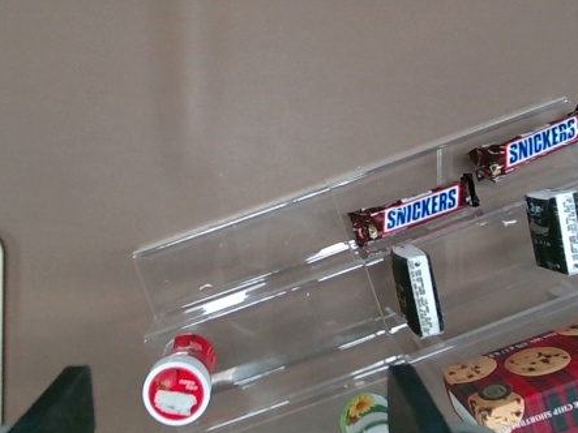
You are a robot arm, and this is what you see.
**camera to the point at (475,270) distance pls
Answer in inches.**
Approx. 23.7 in

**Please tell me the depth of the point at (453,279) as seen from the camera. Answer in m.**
Approx. 0.602 m

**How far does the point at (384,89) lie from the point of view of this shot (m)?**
Approx. 0.587 m

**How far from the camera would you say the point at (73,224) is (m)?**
Approx. 0.577 m

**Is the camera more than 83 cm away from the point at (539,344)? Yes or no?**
No

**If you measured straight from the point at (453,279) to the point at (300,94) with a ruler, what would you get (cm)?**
Approx. 27.5 cm

